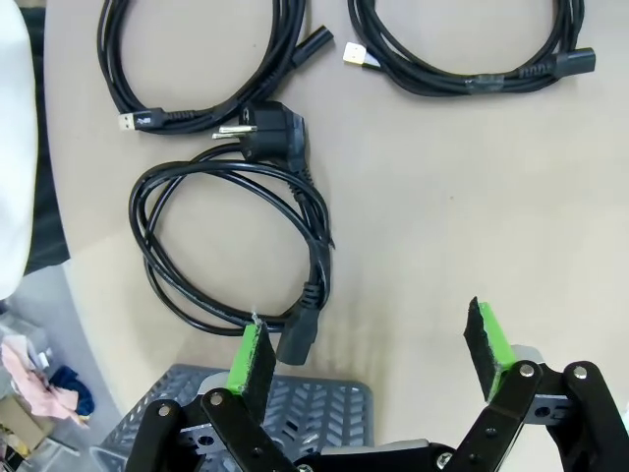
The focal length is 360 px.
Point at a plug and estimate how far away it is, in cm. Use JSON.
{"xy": [269, 130], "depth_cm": 19.6}
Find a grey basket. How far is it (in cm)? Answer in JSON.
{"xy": [313, 413], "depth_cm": 25.2}
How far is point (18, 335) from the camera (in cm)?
154.8
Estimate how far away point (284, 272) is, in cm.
26.5
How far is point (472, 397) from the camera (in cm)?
28.0
